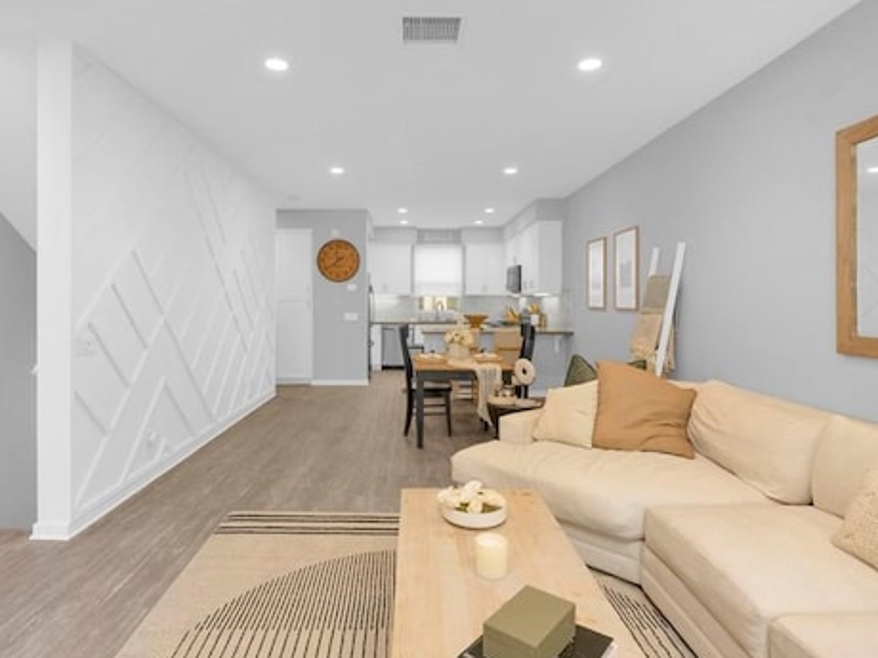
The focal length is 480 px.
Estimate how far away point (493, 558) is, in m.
1.444
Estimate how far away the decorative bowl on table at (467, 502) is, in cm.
180.1
